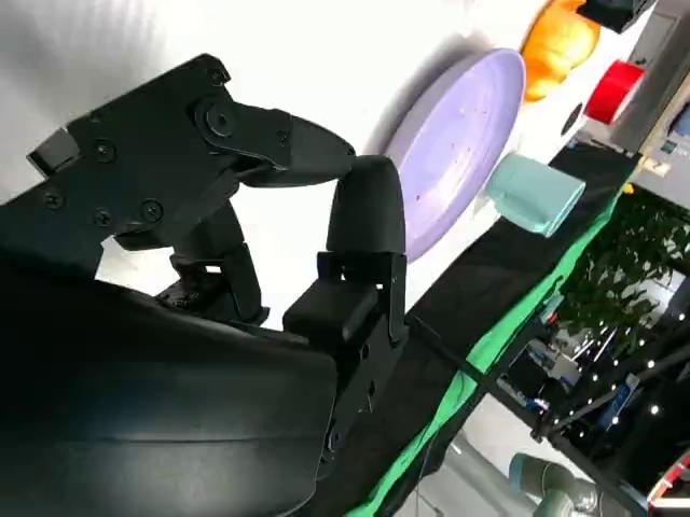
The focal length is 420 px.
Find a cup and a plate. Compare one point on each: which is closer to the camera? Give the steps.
Cup: at (534, 193), depth ≈ 49.8 cm
Plate: at (453, 151), depth ≈ 38.0 cm
Depths: 38.0 < 49.8
Closer: plate
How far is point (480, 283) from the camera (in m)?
0.975
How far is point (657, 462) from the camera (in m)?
5.263
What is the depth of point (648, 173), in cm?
224.4
